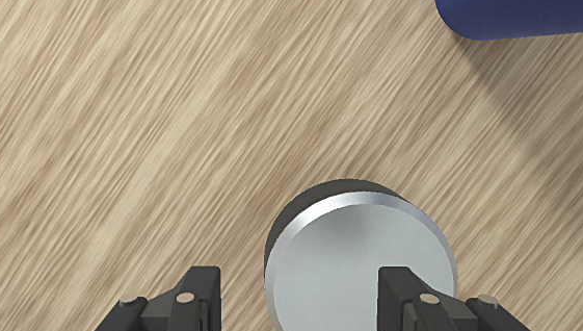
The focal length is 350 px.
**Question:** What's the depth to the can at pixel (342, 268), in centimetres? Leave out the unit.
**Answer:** 15.6

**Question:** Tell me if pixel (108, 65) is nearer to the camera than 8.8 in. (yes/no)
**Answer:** Yes

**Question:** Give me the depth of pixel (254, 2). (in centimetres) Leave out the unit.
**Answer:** 16.6

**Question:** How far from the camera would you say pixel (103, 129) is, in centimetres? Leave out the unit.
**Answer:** 17.1

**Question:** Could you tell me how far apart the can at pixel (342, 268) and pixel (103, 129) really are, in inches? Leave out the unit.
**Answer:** 5.2

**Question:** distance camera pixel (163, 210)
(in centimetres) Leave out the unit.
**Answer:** 18.1

